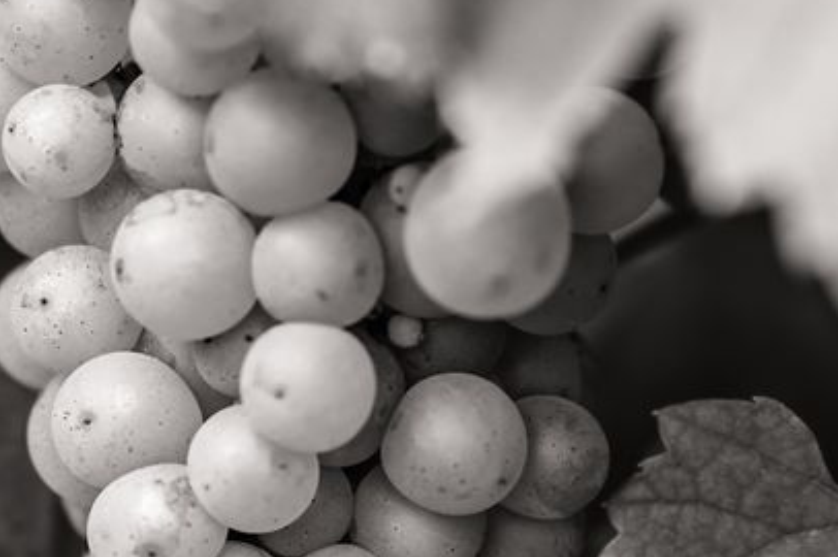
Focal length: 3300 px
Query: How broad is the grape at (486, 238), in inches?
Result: 0.6 in.
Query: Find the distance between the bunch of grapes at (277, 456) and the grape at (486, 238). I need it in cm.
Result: 3.2 cm.
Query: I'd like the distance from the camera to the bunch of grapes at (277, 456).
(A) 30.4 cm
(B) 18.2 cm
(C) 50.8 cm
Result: A
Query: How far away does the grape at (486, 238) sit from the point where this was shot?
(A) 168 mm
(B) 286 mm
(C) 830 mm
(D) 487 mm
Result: B
